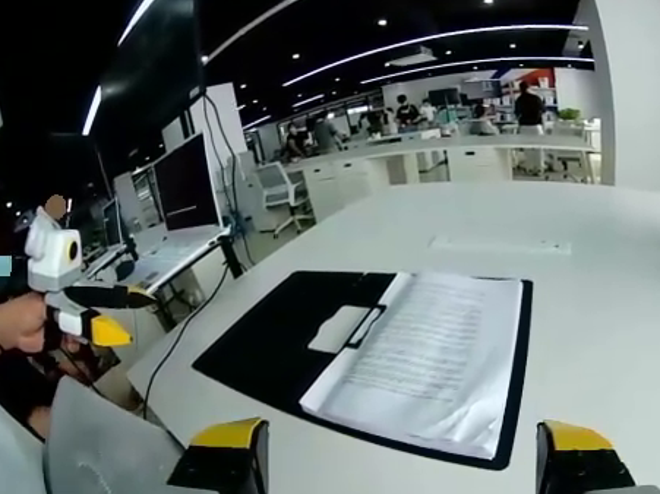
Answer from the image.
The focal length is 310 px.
greater camera distance (the spot at pixel (375, 328), the pages at (428, 352)): spot at pixel (375, 328)
foreground pick, the spot at pixel (280, 215) vs the spot at pixel (384, 269): spot at pixel (384, 269)
additional distance the spot at pixel (482, 101) beyond the spot at pixel (616, 116) (cm): 277.0
depth reading for the spot at pixel (394, 86) (cm): 538.7
